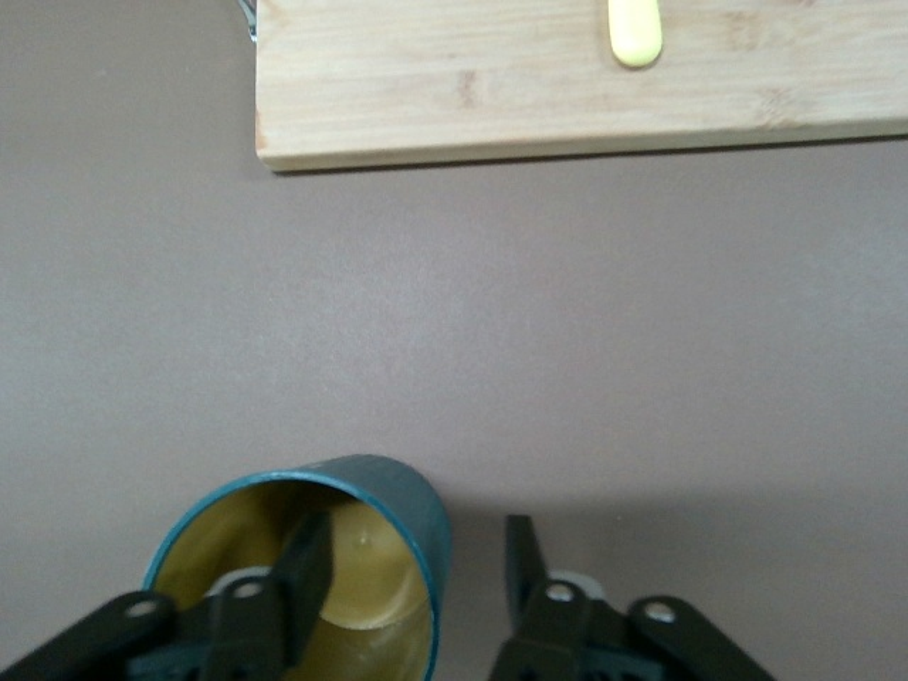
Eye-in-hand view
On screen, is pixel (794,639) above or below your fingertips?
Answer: below
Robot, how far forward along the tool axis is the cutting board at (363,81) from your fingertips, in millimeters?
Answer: 111
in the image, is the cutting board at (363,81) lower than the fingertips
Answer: no
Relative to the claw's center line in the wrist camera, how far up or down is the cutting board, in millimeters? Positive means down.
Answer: -170
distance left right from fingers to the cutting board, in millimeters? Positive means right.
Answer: -32
